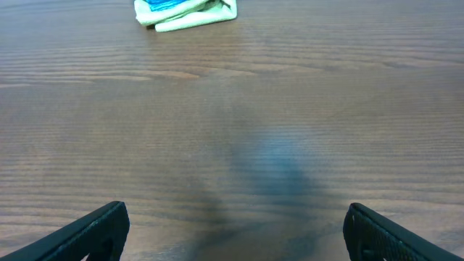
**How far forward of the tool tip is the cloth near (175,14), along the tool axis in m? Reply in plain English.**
About 0.319 m, forward only.

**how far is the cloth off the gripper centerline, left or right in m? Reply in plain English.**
0.087 m to the left to line up with the cloth.

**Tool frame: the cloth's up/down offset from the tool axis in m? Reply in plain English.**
Around 0.074 m up, I think.

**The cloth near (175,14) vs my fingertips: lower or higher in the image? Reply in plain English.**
In the image, the cloth near (175,14) appears higher than the fingertips.

